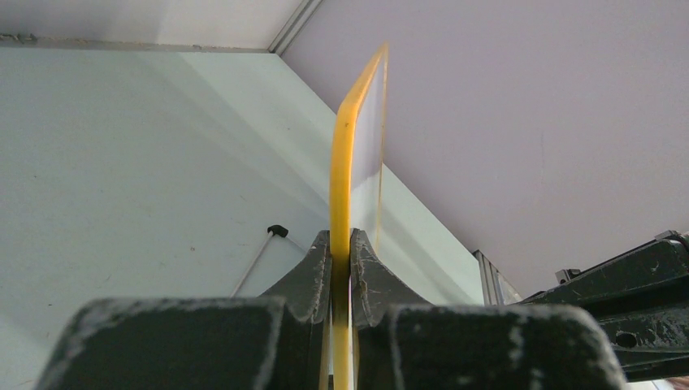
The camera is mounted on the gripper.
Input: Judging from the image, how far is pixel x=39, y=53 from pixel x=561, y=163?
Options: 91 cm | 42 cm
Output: 91 cm
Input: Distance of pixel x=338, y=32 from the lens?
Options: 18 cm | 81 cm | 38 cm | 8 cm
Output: 81 cm
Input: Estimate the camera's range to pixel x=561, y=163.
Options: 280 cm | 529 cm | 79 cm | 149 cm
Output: 79 cm
